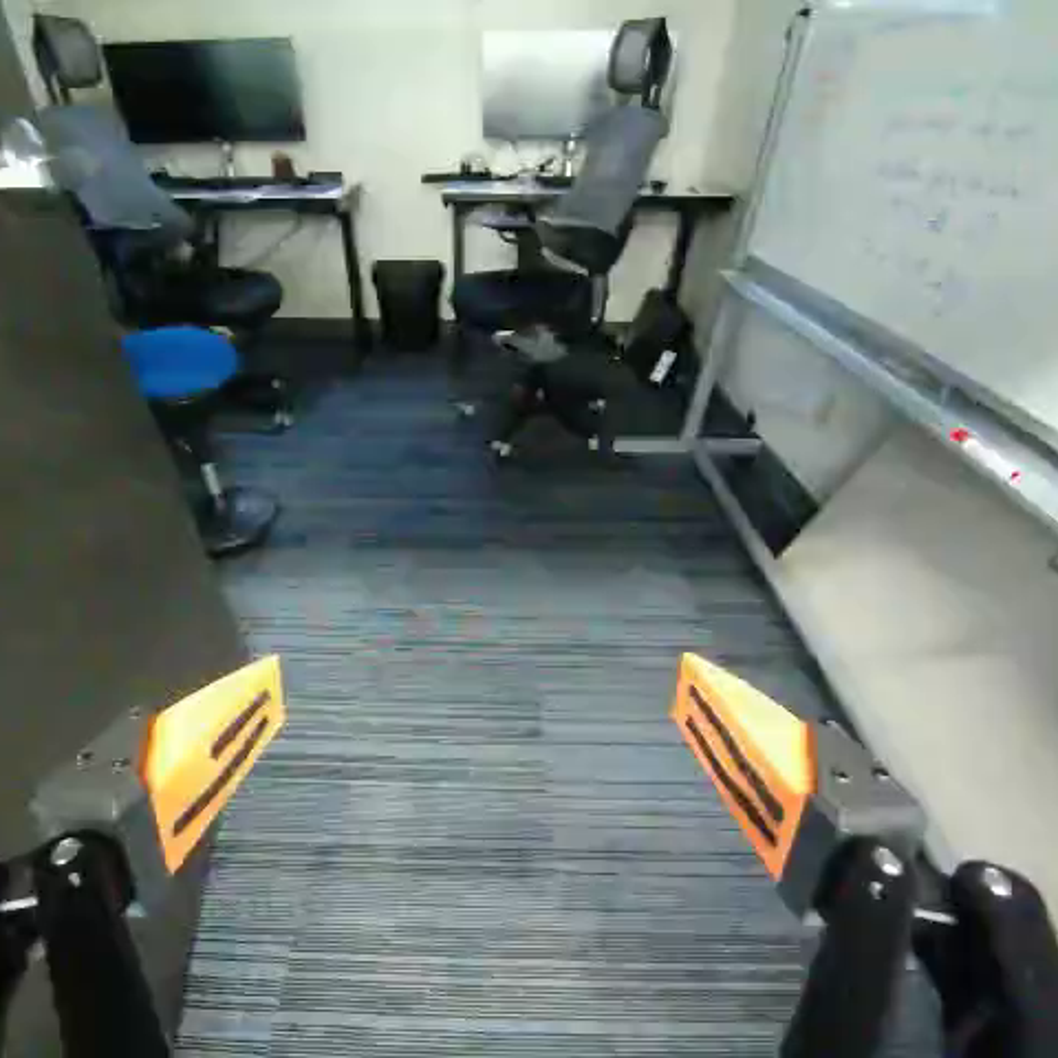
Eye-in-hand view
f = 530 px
Prompt: How wide does the black bin measure? In meters, please. Number only.
Response: 0.30

Prompt: distance camera the black bin
In meters, please. Number only.
Response: 2.71

Prompt: Which is closer: the blue-topped stool, the whiteboard?
Response: whiteboard

